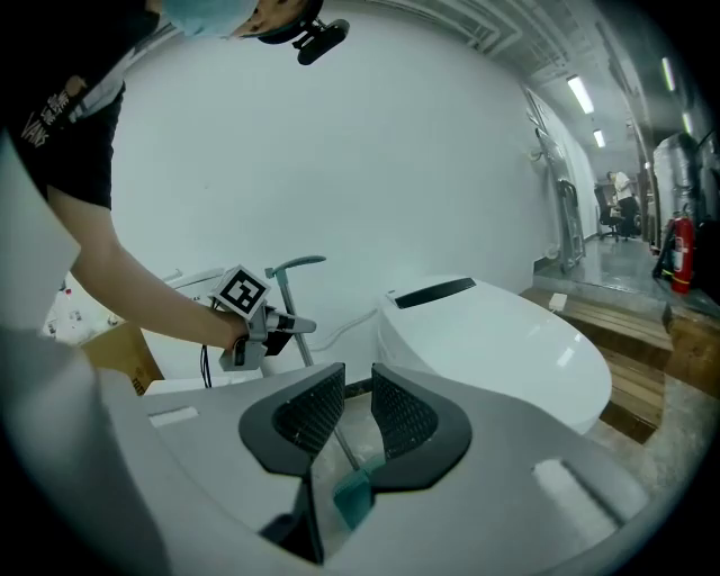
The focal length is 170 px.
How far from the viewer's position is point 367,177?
592 mm

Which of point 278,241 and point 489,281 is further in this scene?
point 489,281

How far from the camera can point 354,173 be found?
57.9cm

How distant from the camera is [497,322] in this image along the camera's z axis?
0.325 metres

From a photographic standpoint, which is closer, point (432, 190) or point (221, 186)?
point (221, 186)

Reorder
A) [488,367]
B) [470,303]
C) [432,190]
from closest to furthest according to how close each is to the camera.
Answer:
[488,367]
[470,303]
[432,190]

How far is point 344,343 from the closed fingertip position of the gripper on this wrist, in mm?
620

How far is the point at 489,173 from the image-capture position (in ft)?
2.389

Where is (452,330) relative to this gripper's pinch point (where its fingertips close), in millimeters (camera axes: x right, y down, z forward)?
(209, 53, 233)

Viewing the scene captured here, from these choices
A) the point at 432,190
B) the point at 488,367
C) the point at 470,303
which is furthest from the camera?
the point at 432,190

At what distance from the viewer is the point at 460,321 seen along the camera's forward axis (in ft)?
1.183

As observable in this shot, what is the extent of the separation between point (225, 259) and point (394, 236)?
648mm

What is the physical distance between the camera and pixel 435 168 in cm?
65.0

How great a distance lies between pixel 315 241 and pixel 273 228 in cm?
15.6

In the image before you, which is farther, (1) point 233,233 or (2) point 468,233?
(2) point 468,233

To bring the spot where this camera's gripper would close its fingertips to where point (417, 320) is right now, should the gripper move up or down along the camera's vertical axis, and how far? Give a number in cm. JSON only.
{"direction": "down", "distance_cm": 4.1}

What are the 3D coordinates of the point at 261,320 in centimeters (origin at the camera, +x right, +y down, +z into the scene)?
(-16.0, 6.2, 24.9)

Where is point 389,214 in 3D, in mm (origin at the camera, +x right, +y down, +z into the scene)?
(115, -266, 638)

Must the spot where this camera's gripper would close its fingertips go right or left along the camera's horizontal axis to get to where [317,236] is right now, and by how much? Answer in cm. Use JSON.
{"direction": "left", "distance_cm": 14.6}

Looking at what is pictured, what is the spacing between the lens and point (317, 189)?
0.559 metres

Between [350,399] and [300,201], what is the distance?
892 millimetres

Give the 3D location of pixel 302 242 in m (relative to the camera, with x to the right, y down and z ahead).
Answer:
(-0.209, -0.141, 0.580)

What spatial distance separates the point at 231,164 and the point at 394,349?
0.823 m

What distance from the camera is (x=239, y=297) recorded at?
226 mm

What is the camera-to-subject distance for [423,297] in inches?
18.83

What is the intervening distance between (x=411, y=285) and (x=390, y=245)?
0.182 meters

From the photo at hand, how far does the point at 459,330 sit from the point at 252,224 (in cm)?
70.1
